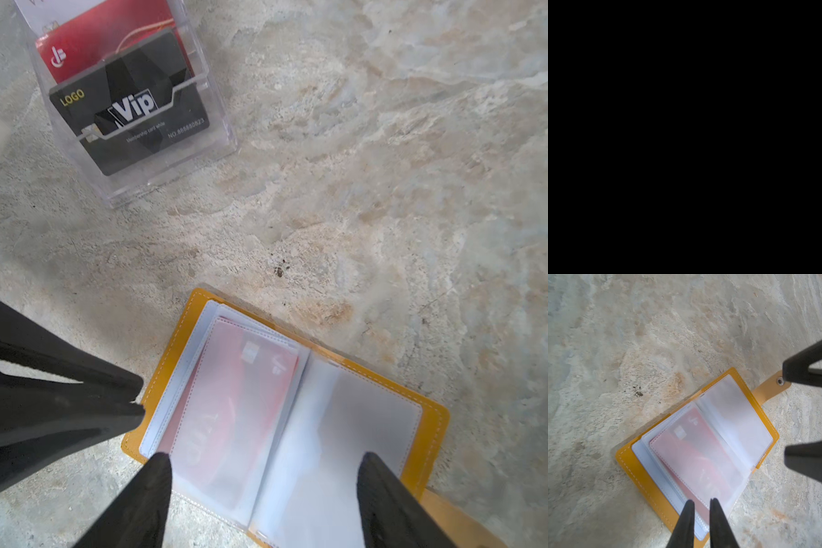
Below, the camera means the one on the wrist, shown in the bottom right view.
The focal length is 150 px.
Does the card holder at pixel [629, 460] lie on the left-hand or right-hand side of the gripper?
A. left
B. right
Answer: A. left
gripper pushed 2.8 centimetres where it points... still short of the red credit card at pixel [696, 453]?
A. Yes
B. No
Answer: A. Yes
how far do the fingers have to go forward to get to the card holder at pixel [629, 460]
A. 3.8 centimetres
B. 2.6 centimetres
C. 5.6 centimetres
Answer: A. 3.8 centimetres
